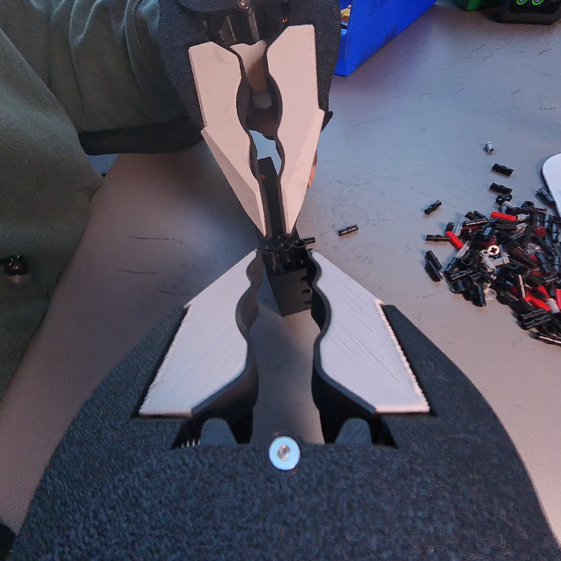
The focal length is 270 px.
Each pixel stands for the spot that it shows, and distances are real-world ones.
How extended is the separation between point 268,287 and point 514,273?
170 mm

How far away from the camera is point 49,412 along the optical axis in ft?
0.61

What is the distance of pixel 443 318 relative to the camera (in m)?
0.18

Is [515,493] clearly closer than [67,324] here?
Yes

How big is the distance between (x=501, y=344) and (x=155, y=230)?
0.944 feet

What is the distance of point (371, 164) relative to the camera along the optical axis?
0.870ft

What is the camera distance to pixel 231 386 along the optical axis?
0.225 ft

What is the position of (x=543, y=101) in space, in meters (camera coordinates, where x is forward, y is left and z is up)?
(0.277, -0.279, 0.190)

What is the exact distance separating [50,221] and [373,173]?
28.9 cm

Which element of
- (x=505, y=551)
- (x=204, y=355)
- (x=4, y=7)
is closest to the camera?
(x=505, y=551)

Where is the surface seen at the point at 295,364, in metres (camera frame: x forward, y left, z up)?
(0.179, -0.011, -0.055)

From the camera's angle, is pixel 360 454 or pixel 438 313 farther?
pixel 438 313

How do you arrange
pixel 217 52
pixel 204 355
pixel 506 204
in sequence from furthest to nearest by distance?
pixel 506 204
pixel 217 52
pixel 204 355

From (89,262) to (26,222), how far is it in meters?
0.05

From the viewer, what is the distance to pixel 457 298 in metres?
0.18

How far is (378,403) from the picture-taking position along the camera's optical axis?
0.210ft

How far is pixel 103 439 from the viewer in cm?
5.9

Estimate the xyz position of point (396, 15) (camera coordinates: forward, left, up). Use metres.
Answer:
(0.358, -0.157, 0.358)

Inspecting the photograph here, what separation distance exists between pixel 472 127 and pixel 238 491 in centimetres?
36.2

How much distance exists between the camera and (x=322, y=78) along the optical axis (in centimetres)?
13.2

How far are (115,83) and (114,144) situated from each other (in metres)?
0.07

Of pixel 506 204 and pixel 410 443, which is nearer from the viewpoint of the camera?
pixel 410 443

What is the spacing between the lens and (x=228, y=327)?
87mm
